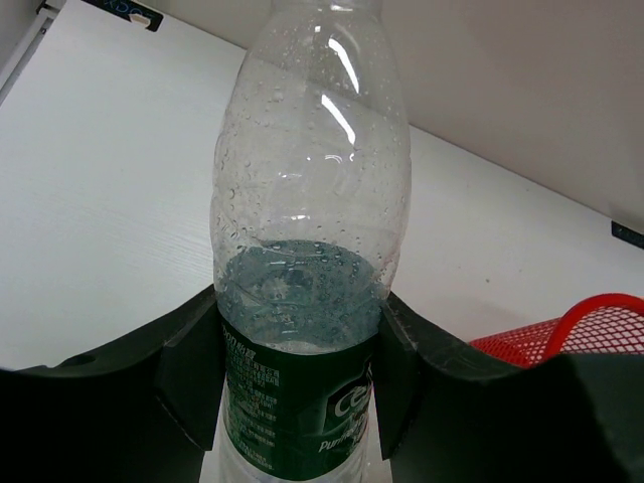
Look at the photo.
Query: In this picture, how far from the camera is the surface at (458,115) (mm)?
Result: 609
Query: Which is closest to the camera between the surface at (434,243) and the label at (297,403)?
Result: label at (297,403)
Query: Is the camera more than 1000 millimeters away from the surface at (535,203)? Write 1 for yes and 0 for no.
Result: 0
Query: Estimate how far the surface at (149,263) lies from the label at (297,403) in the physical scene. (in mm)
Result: 403
